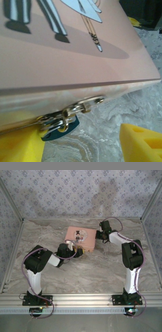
- is the point at <108, 138> nearer to camera compared to the point at <145, 115>
Return a boolean.
- True
- Please report the distance between the lens and the point at <111, 152>.
- 0.161 metres.
- Find the distance between the point at <138, 6> and the camera.
- 0.165 metres.
- Which sits further from the lens, the point at <139, 15> or the point at <141, 32>?
- The point at <141, 32>.
- What's the depth of the point at <154, 109> in this frame?
- 0.343 metres.
